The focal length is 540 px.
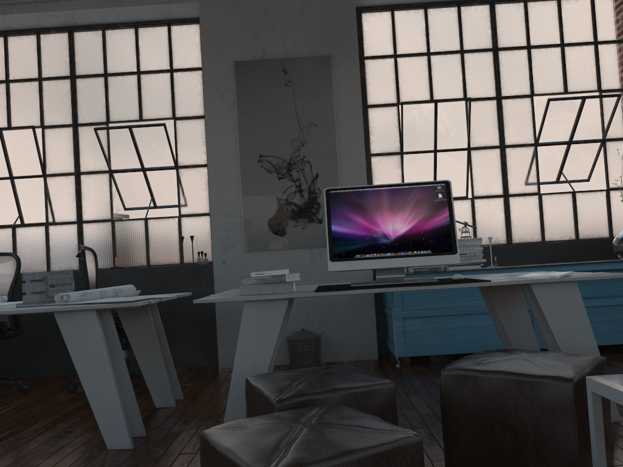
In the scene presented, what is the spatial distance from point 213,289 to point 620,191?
12.4 feet

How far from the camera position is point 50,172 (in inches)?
196

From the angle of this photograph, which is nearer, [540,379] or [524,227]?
[540,379]

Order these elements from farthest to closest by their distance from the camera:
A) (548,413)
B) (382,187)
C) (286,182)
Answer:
(286,182) > (382,187) > (548,413)

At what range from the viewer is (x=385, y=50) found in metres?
4.97

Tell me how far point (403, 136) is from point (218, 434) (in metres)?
3.93

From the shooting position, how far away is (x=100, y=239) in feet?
16.2

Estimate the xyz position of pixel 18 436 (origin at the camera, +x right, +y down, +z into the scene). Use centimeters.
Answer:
(-158, 101, 291)

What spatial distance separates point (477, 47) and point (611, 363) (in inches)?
116

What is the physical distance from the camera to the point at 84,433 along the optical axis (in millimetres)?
2878

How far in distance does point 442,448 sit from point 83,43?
469cm

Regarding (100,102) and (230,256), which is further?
(100,102)

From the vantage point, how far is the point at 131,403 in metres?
2.76

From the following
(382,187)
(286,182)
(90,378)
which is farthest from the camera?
(286,182)

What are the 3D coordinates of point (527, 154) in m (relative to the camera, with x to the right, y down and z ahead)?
(1.97, -0.86, 4.92)

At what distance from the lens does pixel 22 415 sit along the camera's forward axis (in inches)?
132

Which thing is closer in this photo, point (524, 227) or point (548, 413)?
point (548, 413)

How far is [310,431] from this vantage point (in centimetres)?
135

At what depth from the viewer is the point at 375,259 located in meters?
2.94

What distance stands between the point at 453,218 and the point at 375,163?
208cm

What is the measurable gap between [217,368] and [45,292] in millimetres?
1810

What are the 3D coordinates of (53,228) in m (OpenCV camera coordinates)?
(-2.37, -0.19, 4.96)

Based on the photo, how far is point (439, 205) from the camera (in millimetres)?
2986
